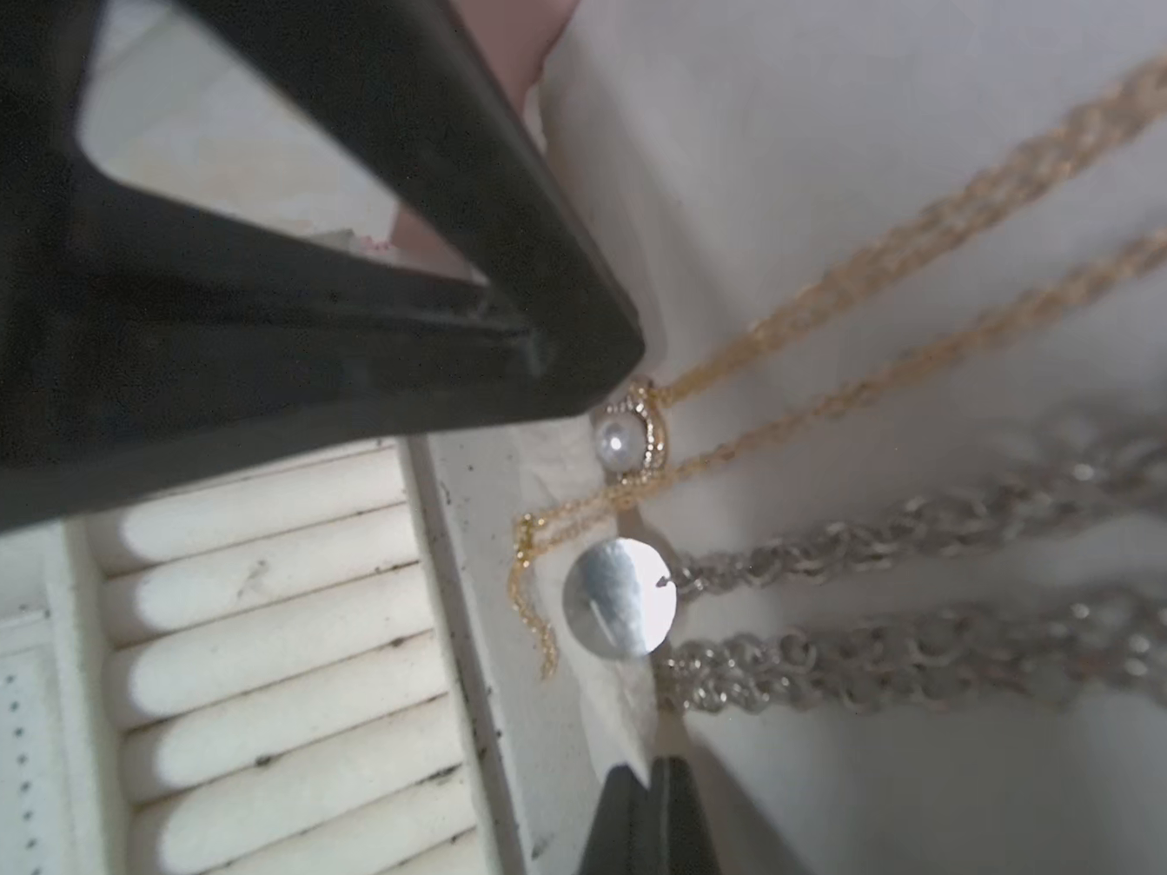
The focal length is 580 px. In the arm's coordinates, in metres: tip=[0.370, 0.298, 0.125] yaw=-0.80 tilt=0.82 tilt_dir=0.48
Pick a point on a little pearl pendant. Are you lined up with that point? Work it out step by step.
Little pearl pendant: at (632, 437)
Where the gripper would land, going straight down: (604, 751)
Error right in the picture ≈ -0.006 m, ignoring height (the point only appears right of the landing spot because of the viewpoint)
Error up in the picture ≈ 0.049 m
Picture right, in the arm's axes = (cos(yaw), sin(yaw)) = (cos(-0.80), sin(-0.80)) = (0.697, -0.717)
Picture up, in the arm's axes = (-sin(yaw), cos(yaw)) = (0.717, 0.697)
Move = error right × picture right + error up × picture up = -0.006 × (0.697, -0.717) + 0.049 × (0.717, 0.697) = (0.031, 0.038) m
New position = tip + move = (0.370, 0.298) + (0.031, 0.038) = (0.401, 0.336) m
Distance to move = √(0.031² + 0.038²) = 0.049 m
Lined up (within 0.02 m)? 0.049 ≥ 0.02, so no
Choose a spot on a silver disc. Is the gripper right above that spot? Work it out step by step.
Silver disc: at (619, 600)
Where the gripper would land, going straight down: (604, 751)
Error right in the picture ≈ -0.007 m, ignoring height (the point only appears right of the landing spot because of the viewpoint)
Error up in the picture ≈ 0.025 m
Picture right, in the arm's axes = (cos(yaw), sin(yaw)) = (cos(-0.80), sin(-0.80)) = (0.697, -0.717)
Picture up, in the arm's axes = (-sin(yaw), cos(yaw)) = (0.717, 0.697)
Move = error right × picture right + error up × picture up = -0.007 × (0.697, -0.717) + 0.025 × (0.717, 0.697) = (0.013, 0.022) m
New position = tip + move = (0.370, 0.298) + (0.013, 0.022) = (0.383, 0.320) m
Distance to move = √(0.013² + 0.022²) = 0.026 m
Lined up (within 0.02 m)? 0.026 ≥ 0.02, so no
